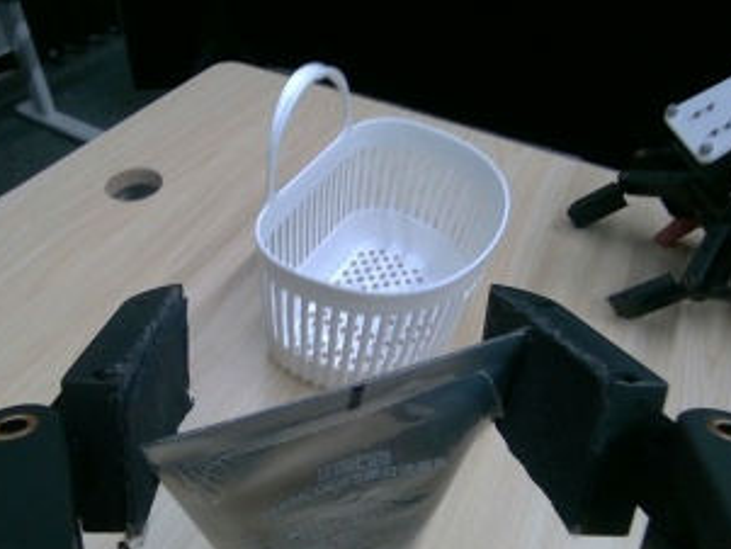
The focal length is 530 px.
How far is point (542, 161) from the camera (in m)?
0.498
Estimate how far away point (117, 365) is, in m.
0.072
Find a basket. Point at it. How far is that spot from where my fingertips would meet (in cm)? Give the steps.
Where the fingertips would meet: pixel (334, 321), depth ≈ 11.4 cm
Basket: pixel (380, 227), depth ≈ 40.0 cm
Forward = object depth - fingertip depth = 40.0 - 11.4 = 28.6 cm
Right of the fingertips ≈ 5.9 cm
Down from the fingertips ≈ -5.3 cm
Straight-line distance = √(forward² + right² + down²) = √(28.6² + 5.9² + (-5.3)²) = 29.7 cm
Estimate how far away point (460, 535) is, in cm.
26.7
